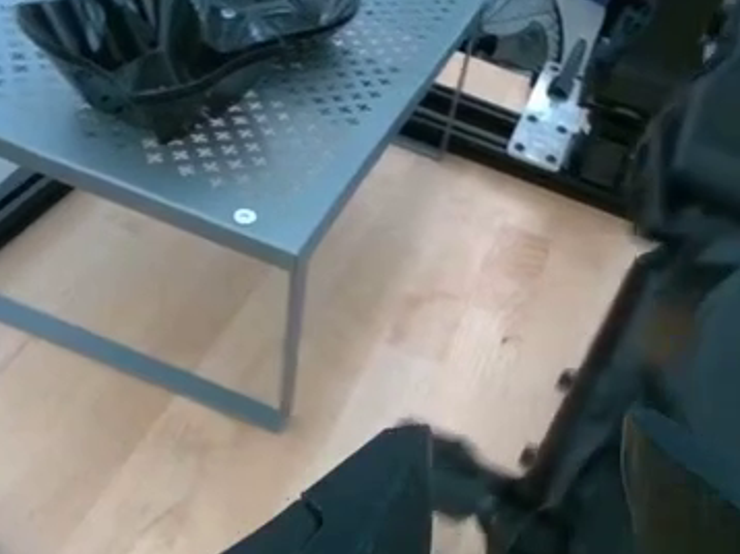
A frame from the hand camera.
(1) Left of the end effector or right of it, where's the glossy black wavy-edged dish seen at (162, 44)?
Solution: Left.
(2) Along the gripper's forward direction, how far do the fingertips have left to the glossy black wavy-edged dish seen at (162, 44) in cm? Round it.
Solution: 27 cm.
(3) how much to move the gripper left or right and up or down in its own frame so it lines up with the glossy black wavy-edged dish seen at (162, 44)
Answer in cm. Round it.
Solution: 16 cm to the left / 7 cm up.
